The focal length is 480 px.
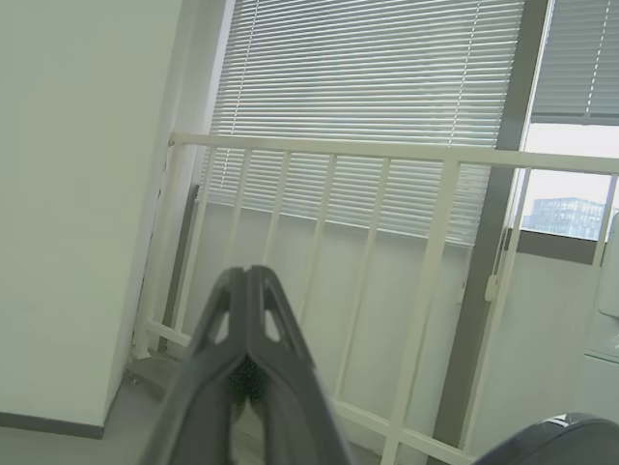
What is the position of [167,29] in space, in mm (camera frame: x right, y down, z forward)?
(-447, -645, 1421)

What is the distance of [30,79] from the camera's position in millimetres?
1286

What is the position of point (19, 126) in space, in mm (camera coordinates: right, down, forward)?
(-859, -314, 1285)

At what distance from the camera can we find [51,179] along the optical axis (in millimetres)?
1324

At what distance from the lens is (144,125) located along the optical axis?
140.6 centimetres

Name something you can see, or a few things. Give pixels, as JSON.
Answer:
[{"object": "white railing", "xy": [399, 159]}]

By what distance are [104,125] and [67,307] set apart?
1.873ft

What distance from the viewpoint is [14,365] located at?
1318 millimetres

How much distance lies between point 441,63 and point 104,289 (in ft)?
4.520

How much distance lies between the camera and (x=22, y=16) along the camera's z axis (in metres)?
1.268

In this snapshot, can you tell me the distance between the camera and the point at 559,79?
59.50 inches

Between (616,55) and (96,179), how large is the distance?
1.577m

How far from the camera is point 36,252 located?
132.2 centimetres

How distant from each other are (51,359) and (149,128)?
2.513 ft

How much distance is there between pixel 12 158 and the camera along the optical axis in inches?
50.53
